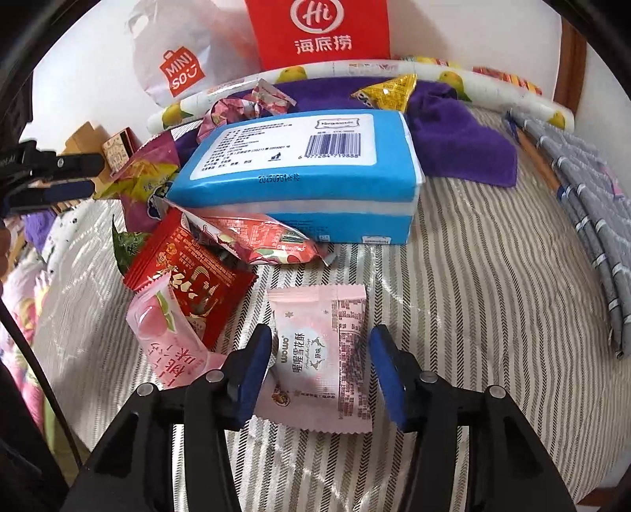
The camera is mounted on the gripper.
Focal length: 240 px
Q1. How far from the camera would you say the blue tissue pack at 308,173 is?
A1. 4.6 in

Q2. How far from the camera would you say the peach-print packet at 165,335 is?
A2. 4.0 in

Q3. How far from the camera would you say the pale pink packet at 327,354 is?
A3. 4.4 in

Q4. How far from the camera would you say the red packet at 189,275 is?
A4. 4.8 in

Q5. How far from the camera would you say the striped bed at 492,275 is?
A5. 5.1 in

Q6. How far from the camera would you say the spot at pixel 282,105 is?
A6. 10.5 in

